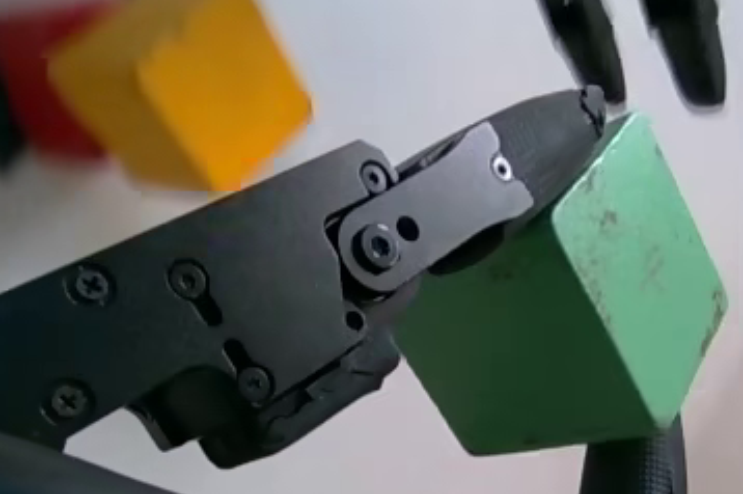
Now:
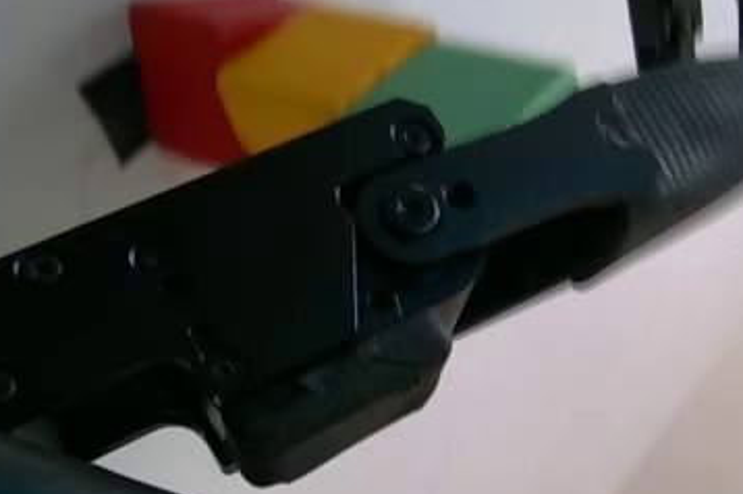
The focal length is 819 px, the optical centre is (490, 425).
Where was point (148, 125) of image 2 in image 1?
[21, 134]
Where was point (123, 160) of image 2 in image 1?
[2, 173]
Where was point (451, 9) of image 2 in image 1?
out of view
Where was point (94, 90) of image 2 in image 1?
out of view
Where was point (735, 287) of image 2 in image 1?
out of view
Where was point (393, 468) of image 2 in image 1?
[376, 468]
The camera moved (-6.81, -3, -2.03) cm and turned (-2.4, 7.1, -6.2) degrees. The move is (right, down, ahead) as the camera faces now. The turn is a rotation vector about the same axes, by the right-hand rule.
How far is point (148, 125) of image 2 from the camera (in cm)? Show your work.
Match in image 1: (21, 134)
Lens distortion: small
Without the rotation = (21, 134) rotated by (2.4, -7.1, 6.2) degrees = (-94, 8)
Parallax in x = -94 - 148 = -242 px
Pixels from centre = -94 - 490 = -584 px
Depth = (focal length * move right - pixels from centre * move ahead) / parallax = (819 * (-6.81) - (-584) * (-2.03)) / (-242) = (-5577.39 - 1185.52) / (-242) = -6762.91 / (-242) = 27.9 cm
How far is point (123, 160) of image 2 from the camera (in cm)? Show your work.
Match in image 1: (2, 173)
Lens distortion: small
Without the rotation = (2, 173) rotated by (2.4, -7.1, 6.2) degrees = (-120, 48)
Parallax in x = -120 - 123 = -243 px
Pixels from centre = -120 - 490 = -610 px
Depth = (focal length * move right - pixels from centre * move ahead) / parallax = (819 * (-6.81) - (-610) * (-2.03)) / (-243) = (-5577.39 - 1238.3) / (-243) = -6815.69 / (-243) = 28.0 cm
